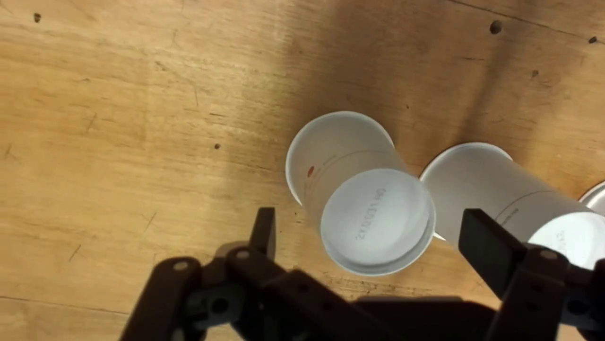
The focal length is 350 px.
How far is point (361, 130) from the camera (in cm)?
23.6
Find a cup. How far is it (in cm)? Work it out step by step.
Position in the image: (366, 202)
Opposite edges: (311, 222), (404, 166)
Apparent span = √((404 - 311)² + (222 - 166)²) = 109 px
Real span ≈ 5.8 cm
Distance = focal length · real span / apparent span = 350 · 5.8 / 109 = 18.6 cm
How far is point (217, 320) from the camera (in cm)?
11.3
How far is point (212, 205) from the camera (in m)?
0.279
